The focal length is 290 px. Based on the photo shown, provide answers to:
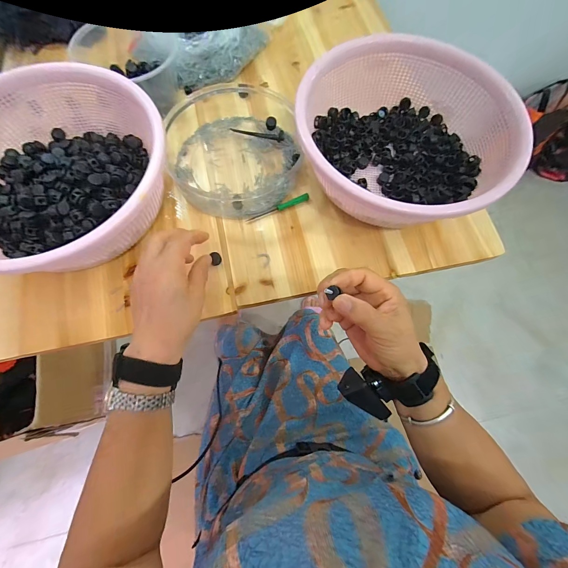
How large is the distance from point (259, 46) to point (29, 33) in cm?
40.4

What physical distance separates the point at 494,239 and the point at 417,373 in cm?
25.4

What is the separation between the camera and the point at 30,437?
66.4cm

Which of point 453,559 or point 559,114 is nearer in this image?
point 453,559

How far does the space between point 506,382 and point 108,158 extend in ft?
4.693

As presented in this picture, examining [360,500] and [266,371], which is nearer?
[360,500]

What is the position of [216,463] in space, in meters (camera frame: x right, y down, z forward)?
(-0.109, 0.291, 0.464)

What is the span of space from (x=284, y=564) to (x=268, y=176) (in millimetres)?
422

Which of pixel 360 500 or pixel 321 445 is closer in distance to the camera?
pixel 360 500

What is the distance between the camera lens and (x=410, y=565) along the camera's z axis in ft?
0.590

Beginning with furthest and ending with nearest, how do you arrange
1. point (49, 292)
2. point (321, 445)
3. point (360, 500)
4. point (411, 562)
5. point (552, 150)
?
1. point (552, 150)
2. point (321, 445)
3. point (49, 292)
4. point (360, 500)
5. point (411, 562)

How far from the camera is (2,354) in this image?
34.9 centimetres

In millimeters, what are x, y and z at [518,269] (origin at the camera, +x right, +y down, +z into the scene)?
(953, -60, 1161)

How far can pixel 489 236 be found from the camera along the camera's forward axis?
407mm

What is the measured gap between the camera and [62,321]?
364 mm

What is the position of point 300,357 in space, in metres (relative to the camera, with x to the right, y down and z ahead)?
(0.034, 0.156, 0.603)

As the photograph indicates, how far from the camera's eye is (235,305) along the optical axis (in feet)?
1.219

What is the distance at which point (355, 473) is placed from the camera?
33.2 cm

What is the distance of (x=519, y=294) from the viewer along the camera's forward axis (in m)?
1.203

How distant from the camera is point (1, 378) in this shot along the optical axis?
38.29 inches

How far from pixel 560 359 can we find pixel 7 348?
5.535ft

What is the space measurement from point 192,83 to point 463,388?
1373 mm

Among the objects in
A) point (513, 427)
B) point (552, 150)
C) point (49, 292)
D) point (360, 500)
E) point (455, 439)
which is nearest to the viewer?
point (360, 500)
